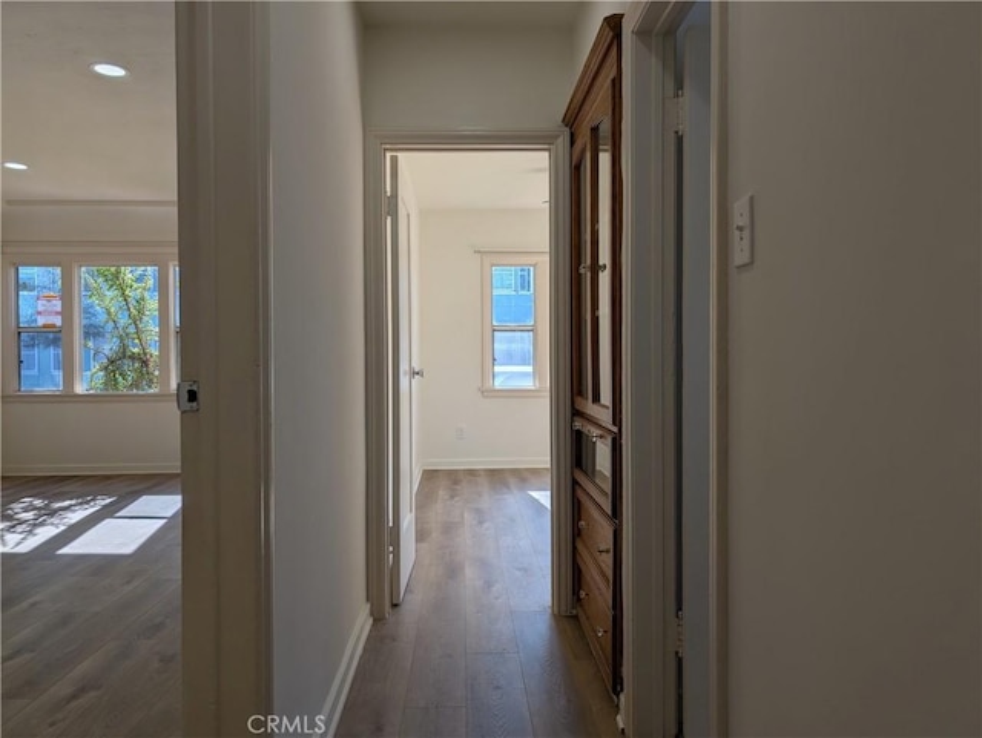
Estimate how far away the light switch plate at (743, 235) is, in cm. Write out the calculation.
Edge pixels: (742, 197), (743, 267)
Physical span ≈ 11.6 cm
Span in pixels = √((743 − 742)² + (267 − 197)²) = 70 px
Focal length ≈ 640 px
Distance = focal length × physical span / span in pixels = 640 × 11.6 / 70 = 106.1 cm
